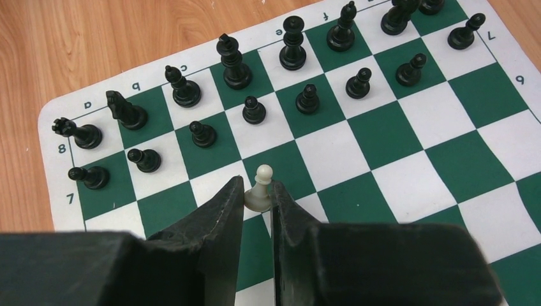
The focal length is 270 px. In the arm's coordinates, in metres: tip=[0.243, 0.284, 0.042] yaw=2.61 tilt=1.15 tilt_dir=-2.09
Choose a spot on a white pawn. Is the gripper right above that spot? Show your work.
White pawn: pixel (259, 189)
Spot straight below the gripper: (256, 184)
Offset right in the image ≈ 0.003 m
Offset up in the image ≈ -0.004 m
Image right, in the arm's axes = (cos(yaw), sin(yaw)) = (cos(2.61), sin(2.61)) = (-0.862, 0.507)
Image up, in the arm's axes = (-sin(yaw), cos(yaw)) = (-0.507, -0.862)
Move = offset right × image right + offset up × image up = 0.003 × (-0.862, 0.507) + (-0.004) × (-0.507, -0.862) = (-0.001, 0.005) m
Target = tip + move = (0.243, 0.284) + (-0.001, 0.005) = (0.242, 0.289) m
Distance to move = √((-0.001)² + 0.005²) = 0.005 m
Lined up (within 0.02 m)? 0.005 < 0.02, so yes
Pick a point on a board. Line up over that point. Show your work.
Board: pixel (415, 137)
Spot straight below the gripper: (256, 184)
Offset right in the image ≈ 0.100 m
Offset up in the image ≈ 0.033 m
Image right, in the arm's axes = (cos(yaw), sin(yaw)) = (cos(2.61), sin(2.61)) = (-0.862, 0.507)
Image up, in the arm's axes = (-sin(yaw), cos(yaw)) = (-0.507, -0.862)
Move = offset right × image right + offset up × image up = 0.100 × (-0.862, 0.507) + 0.033 × (-0.507, -0.862) = (-0.103, 0.022) m
Target = tip + move = (0.243, 0.284) + (-0.103, 0.022) = (0.140, 0.306) m
Distance to move = √((-0.103)² + 0.022²) = 0.105 m
Lined up to begin with (within 0.02 m)? 0.105 ≥ 0.02, so no
